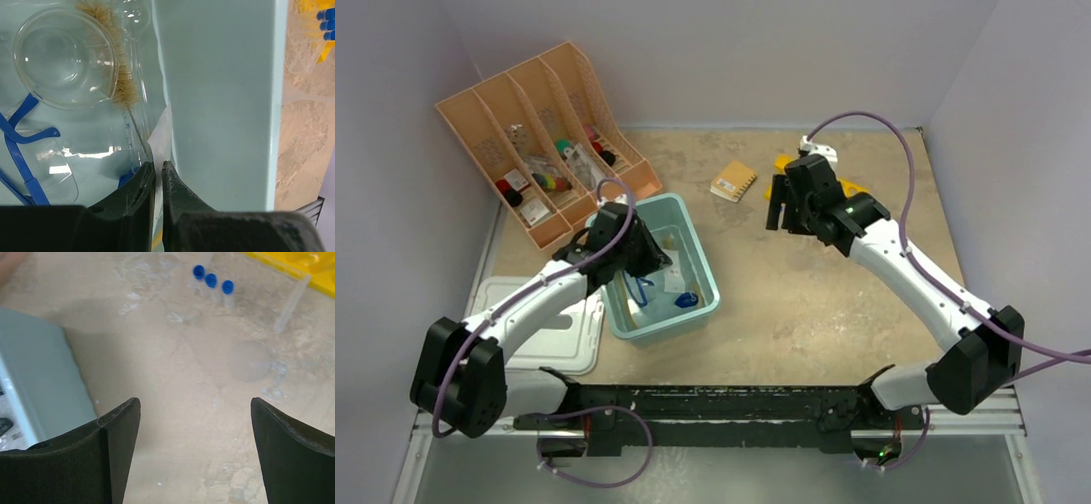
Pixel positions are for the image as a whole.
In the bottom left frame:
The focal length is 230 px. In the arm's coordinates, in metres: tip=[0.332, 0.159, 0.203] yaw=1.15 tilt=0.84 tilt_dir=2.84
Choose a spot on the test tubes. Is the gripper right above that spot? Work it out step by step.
Test tubes: at (212, 281)
Spot straight below the gripper: (214, 380)
Error right in the image: about 0.003 m
Error up in the image: about 0.112 m
Image right, in the arm's axes = (cos(yaw), sin(yaw)) = (cos(1.15), sin(1.15)) = (0.408, 0.913)
Image up, in the arm's axes = (-sin(yaw), cos(yaw)) = (-0.913, 0.408)
Move = error right * image right + error up * image up = 0.003 * (0.408, 0.913) + 0.112 * (-0.913, 0.408) = (-0.101, 0.048) m
Target = tip + move = (0.332, 0.159) + (-0.101, 0.048) = (0.231, 0.207) m
Distance to move = sqrt((-0.101)^2 + 0.048^2) = 0.112 m
Lined up (within 0.02 m)? 0.112 >= 0.02, so no
